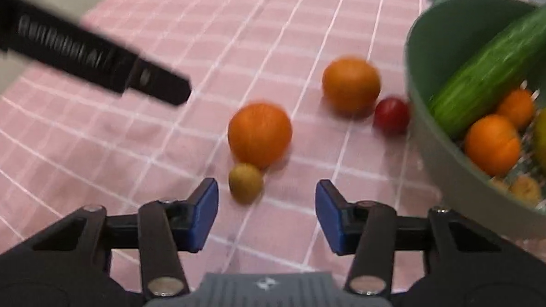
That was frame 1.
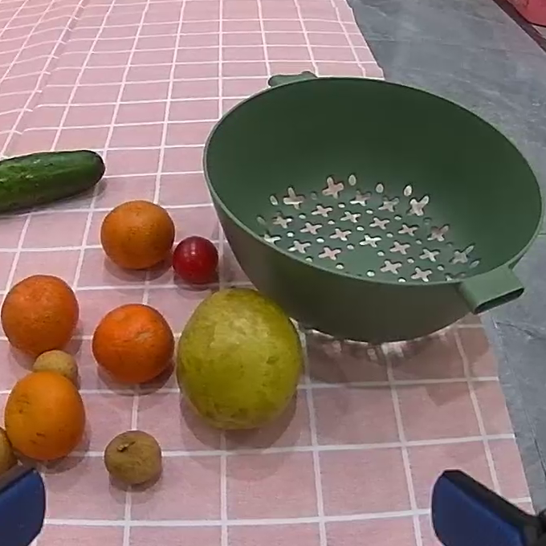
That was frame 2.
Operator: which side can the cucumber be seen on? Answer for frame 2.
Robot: Left.
